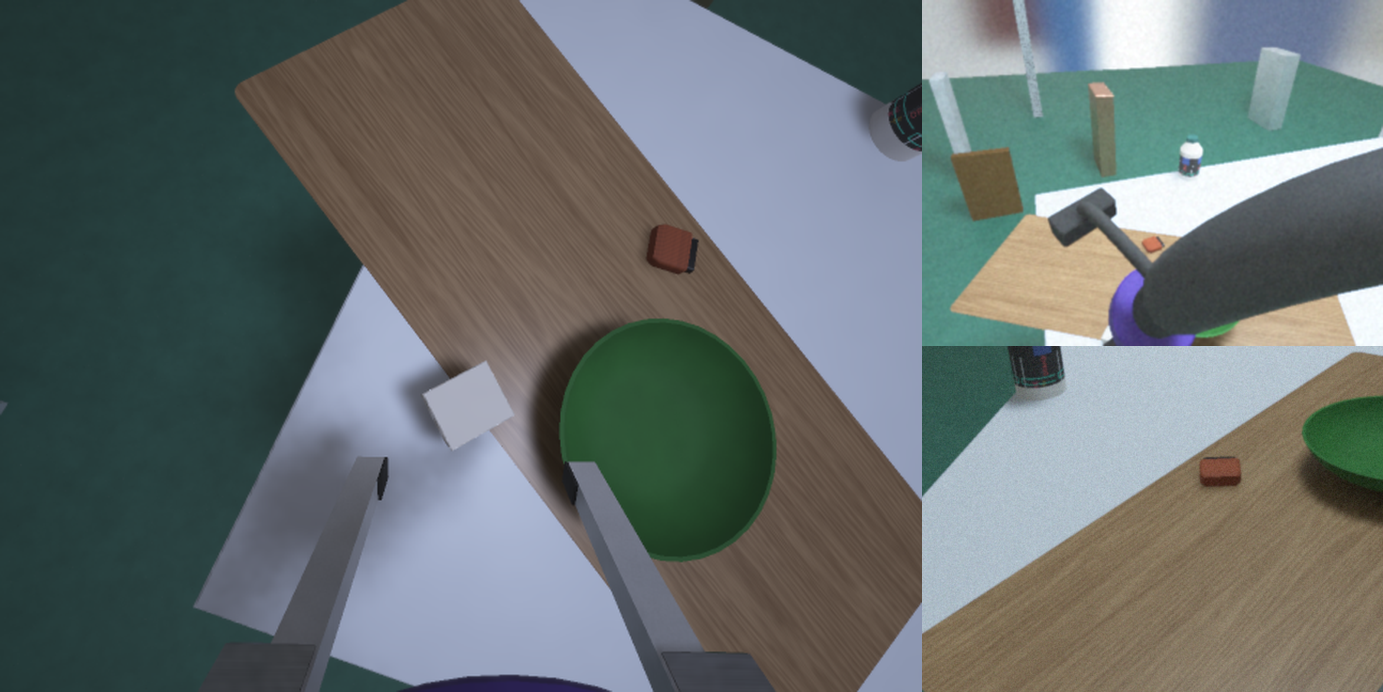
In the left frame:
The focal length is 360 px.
Which one is deeper in the image, the plug at pixel (672, 249) or the block at pixel (466, 406)? Answer in a sentence.
Between the block at pixel (466, 406) and the plug at pixel (672, 249), the one lying at greater depth is the plug.
Which object lies further away from the lens, the spot at pixel (108, 673) or the spot at pixel (546, 59)? Answer in a sentence.
Looking at the spot at pixel (108, 673) and the spot at pixel (546, 59), the one further back is the spot at pixel (108, 673).
From the camera, how far is the bowl at pixel (672, 434), in m? Answer in a sentence.
The scene depth at the bowl at pixel (672, 434) is 0.276 meters.
